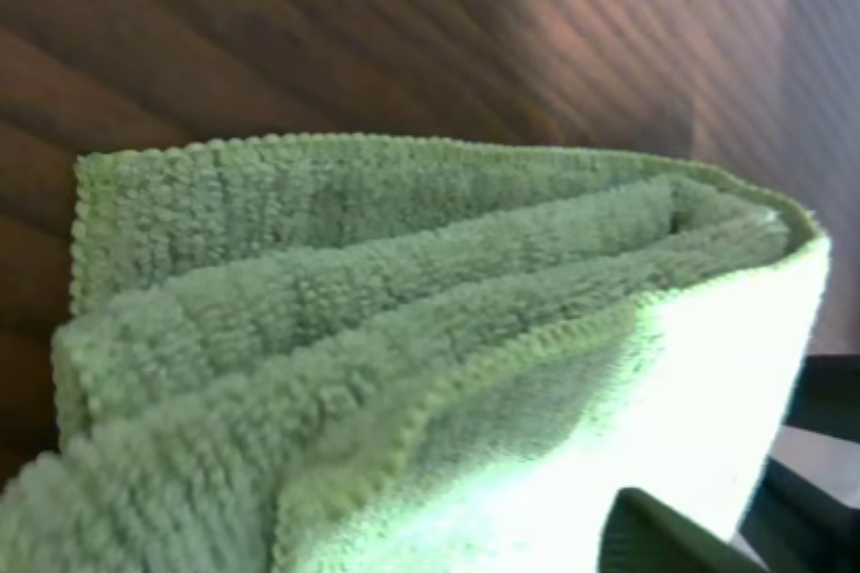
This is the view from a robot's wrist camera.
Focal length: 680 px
Compared with the jaws, the green cloth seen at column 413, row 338 is off to the right.
From the viewpoint of this photo, the green cloth is 8.4 centimetres away.
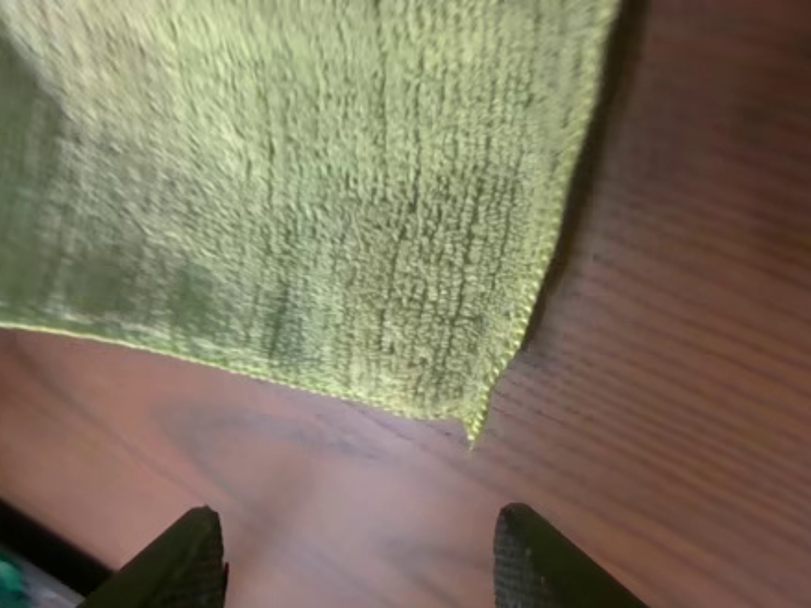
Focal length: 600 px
Compared with the jaws, the green cloth seen at column 239, row 183 is off to the left.
From the viewpoint of this photo, the green cloth seen at column 239, row 183 is 15.7 centimetres away.
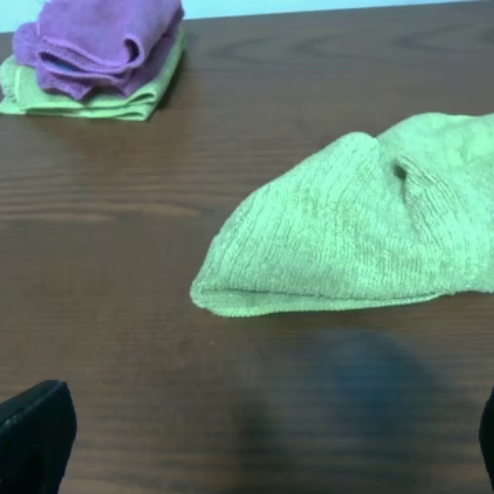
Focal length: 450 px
Compared with the jaws, the purple cloth seen at column 107, row 32 is off to the left.
From the viewpoint of this photo, the green cloth seen at column 452, row 206 is 27.0 centimetres away.
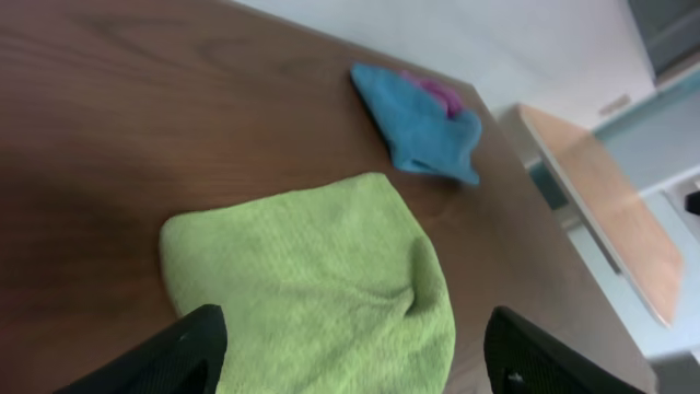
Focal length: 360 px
Compared with the jaws, the green cloth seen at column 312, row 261 is off to the left.
From the viewpoint of this photo, the green cloth is 33.7 centimetres away.
